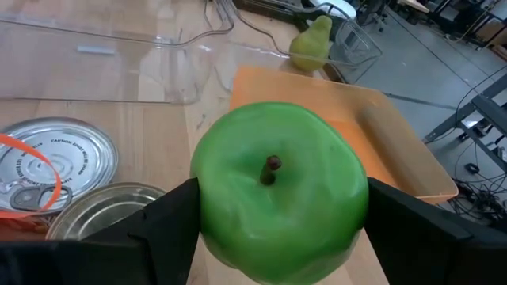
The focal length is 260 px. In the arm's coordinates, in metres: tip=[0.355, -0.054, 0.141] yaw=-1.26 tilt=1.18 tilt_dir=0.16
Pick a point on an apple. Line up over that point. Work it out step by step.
Apple: pixel (276, 190)
Going straight down, the gripper lands at: (279, 187)
Offset right in the picture ~ -0.008 m
Offset up in the picture ~ -0.013 m
Picture right, in the arm's axes = (cos(yaw), sin(yaw)) = (cos(-1.26), sin(-1.26)) = (0.306, -0.952)
Picture up, in the arm's axes = (-sin(yaw), cos(yaw)) = (0.952, 0.306)
Move = offset right * picture right + offset up * picture up = -0.008 * (0.306, -0.952) + (-0.013) * (0.952, 0.306) = (-0.015, 0.004) m
Target = tip + move = (0.355, -0.054) + (-0.015, 0.004) = (0.340, -0.050) m
Distance to move = sqrt((-0.015)**2 + 0.004**2) = 0.016 m
Lined up to begin with (within 0.02 m)? 0.016 < 0.02, so yes
